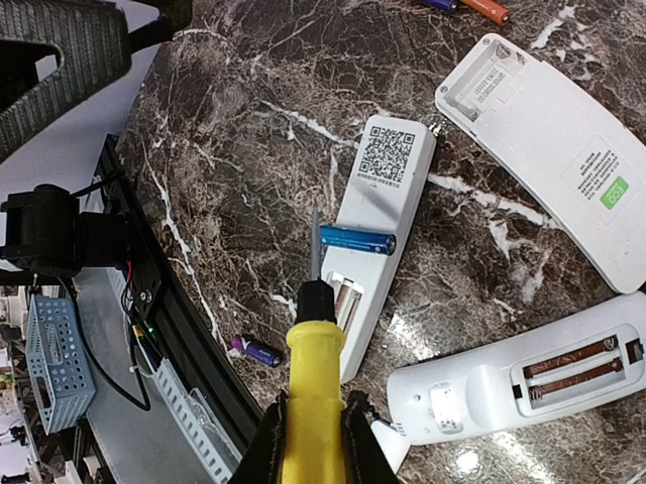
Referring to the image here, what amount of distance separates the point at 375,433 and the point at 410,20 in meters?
0.254

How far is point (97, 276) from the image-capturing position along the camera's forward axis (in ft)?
1.488

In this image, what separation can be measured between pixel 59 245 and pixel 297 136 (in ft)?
0.800

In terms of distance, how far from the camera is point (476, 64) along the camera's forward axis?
0.146 m

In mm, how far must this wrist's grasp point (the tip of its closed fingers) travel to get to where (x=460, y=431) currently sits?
91

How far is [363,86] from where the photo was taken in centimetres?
20.0

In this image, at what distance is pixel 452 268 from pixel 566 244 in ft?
0.196

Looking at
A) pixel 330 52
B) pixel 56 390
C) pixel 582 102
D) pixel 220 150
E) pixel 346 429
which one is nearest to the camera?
pixel 346 429

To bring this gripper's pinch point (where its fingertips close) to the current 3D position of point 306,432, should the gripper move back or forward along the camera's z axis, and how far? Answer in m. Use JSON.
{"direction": "back", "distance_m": 0.018}

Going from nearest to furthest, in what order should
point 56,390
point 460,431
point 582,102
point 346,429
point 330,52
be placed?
point 346,429 < point 582,102 < point 460,431 < point 330,52 < point 56,390

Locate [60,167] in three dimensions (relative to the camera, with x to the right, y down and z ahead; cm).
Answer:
(-41.0, -12.1, 44.7)

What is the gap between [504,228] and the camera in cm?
15.1

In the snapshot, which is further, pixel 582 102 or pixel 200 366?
pixel 200 366

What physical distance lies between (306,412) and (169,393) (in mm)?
303

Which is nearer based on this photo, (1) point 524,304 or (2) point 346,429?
(2) point 346,429

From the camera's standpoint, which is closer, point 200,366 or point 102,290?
point 200,366

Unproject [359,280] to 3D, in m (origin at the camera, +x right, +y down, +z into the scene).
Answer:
(0.024, 0.019, 0.175)

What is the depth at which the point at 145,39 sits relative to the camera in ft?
0.402

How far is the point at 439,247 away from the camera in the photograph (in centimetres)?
17.1

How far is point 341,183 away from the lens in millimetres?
208

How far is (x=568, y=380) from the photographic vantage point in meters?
0.114

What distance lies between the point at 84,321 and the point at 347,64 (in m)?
0.576

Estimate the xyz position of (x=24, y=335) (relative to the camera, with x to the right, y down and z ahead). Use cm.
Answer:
(-98.8, 31.7, 86.8)

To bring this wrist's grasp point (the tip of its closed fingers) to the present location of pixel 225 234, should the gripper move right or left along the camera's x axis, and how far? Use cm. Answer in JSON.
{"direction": "left", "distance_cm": 7.1}

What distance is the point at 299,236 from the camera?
22.6cm

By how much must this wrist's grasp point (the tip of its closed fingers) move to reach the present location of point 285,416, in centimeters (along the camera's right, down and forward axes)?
(-0.8, -0.6, -1.1)

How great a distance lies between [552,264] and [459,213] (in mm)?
54
